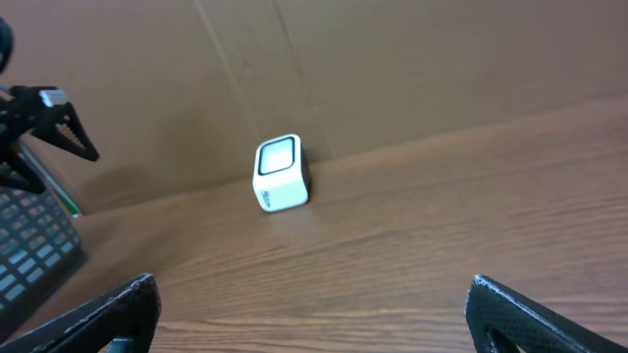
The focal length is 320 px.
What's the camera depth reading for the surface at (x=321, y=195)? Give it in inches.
About 21.9 in
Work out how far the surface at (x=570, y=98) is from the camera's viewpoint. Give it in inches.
About 20.6 in
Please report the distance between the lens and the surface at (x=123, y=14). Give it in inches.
About 24.0 in
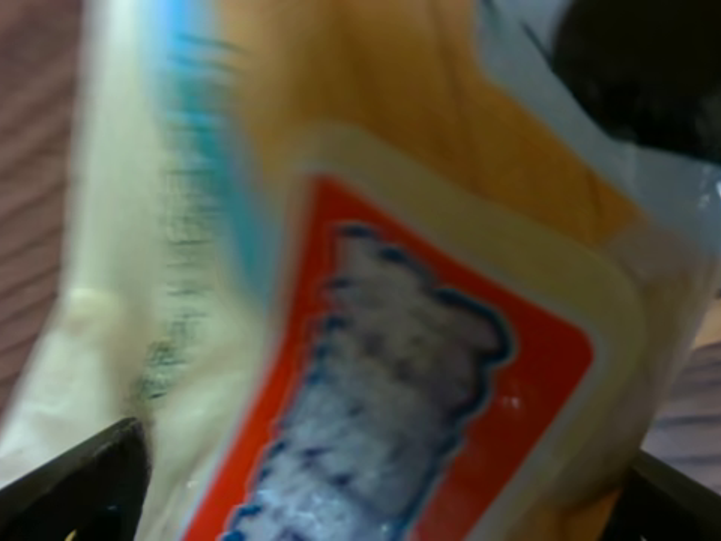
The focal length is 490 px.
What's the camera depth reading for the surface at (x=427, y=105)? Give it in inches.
About 3.4 in
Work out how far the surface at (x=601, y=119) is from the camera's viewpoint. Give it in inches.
About 3.2 in
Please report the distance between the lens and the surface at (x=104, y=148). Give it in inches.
About 4.0 in
